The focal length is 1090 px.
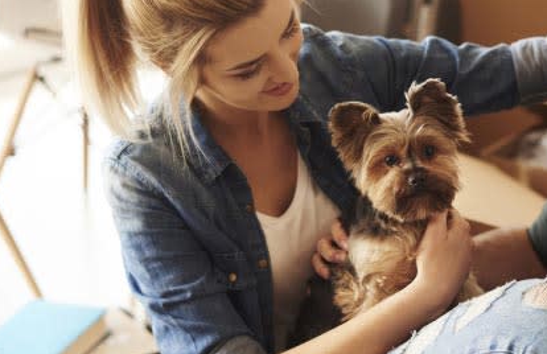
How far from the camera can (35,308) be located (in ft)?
8.26

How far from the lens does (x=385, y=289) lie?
1.61 meters

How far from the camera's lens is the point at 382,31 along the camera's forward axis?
291 cm

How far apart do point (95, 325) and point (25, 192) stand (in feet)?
4.16

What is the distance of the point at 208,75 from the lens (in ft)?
4.92

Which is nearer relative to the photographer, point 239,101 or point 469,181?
point 239,101

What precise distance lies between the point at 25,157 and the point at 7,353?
1.63 metres

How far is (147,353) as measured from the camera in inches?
95.9

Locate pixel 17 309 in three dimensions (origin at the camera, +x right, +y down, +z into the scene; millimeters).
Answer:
(-652, 339, 2812)

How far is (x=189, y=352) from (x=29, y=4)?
70.6 inches

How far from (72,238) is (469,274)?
1.87m

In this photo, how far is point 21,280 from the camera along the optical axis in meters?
3.00

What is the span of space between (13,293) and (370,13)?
121 centimetres

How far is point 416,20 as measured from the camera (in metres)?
2.88

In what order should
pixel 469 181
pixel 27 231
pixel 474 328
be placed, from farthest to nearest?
pixel 27 231
pixel 469 181
pixel 474 328

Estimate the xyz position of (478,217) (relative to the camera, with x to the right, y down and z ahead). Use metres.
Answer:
(0.44, 0.09, 2.35)

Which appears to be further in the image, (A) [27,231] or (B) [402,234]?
(A) [27,231]

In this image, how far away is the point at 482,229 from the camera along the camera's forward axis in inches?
90.2

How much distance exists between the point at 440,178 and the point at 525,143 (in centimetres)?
113

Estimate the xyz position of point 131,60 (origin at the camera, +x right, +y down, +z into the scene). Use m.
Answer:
(-0.20, -0.17, 1.56)

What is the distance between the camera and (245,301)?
1.56 metres

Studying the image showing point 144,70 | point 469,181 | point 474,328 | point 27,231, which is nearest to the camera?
point 474,328

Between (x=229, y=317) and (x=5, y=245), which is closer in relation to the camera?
(x=229, y=317)
